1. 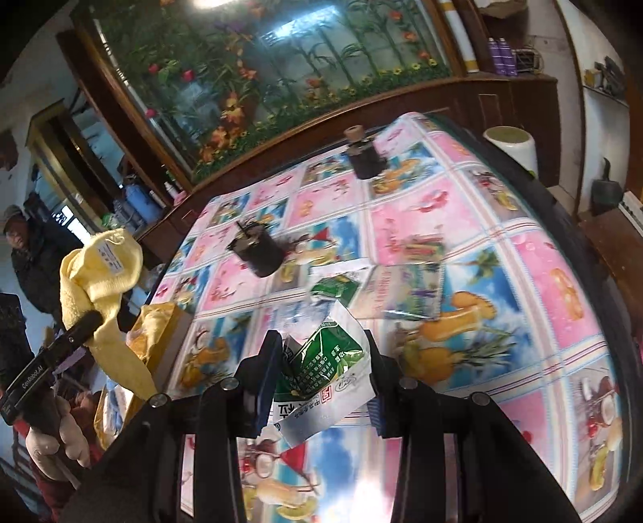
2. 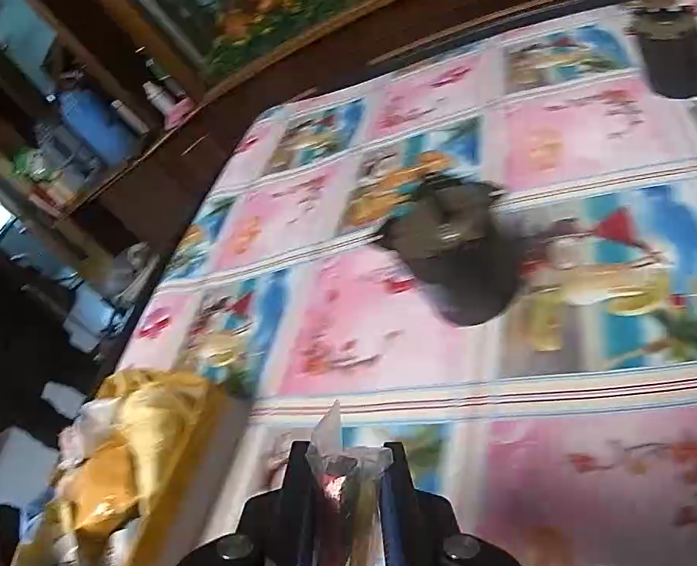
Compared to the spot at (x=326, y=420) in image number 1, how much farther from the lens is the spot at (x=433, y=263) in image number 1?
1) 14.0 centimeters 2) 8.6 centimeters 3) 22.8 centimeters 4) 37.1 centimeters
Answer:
1) 14.0 centimeters
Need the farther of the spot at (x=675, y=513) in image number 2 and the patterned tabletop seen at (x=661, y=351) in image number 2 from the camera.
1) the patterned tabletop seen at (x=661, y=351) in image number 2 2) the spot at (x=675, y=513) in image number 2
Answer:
1) the patterned tabletop seen at (x=661, y=351) in image number 2
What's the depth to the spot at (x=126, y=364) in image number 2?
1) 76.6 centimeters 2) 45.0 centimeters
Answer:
2) 45.0 centimeters
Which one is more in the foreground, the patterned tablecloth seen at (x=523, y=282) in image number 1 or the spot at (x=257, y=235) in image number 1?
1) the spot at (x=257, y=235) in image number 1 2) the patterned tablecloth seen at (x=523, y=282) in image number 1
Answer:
2) the patterned tablecloth seen at (x=523, y=282) in image number 1
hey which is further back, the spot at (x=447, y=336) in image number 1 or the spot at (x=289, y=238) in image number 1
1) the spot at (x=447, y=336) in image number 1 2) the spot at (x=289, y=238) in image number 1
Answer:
2) the spot at (x=289, y=238) in image number 1
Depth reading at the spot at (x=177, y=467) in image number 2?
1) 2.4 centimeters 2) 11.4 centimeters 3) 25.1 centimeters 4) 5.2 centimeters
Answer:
3) 25.1 centimeters
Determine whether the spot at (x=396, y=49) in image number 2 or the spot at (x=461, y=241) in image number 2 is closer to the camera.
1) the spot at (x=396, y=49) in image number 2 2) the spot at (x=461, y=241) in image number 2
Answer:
2) the spot at (x=461, y=241) in image number 2
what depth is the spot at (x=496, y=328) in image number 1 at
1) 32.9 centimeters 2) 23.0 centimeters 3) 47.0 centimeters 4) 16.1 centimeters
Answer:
4) 16.1 centimeters
